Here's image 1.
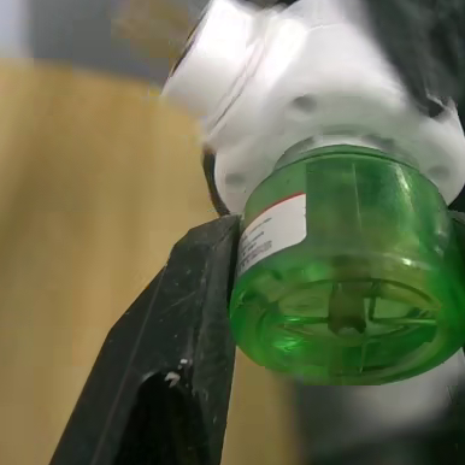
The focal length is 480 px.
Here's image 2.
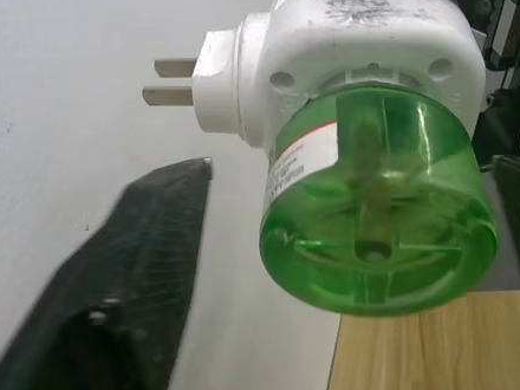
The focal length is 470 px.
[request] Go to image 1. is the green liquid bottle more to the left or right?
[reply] right
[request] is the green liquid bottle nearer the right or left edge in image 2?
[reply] right
